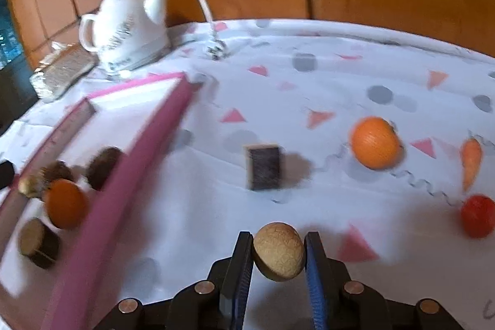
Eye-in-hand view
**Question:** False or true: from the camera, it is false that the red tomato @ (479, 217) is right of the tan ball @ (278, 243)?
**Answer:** false

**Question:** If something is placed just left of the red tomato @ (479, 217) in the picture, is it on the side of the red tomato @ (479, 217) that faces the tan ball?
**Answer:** yes

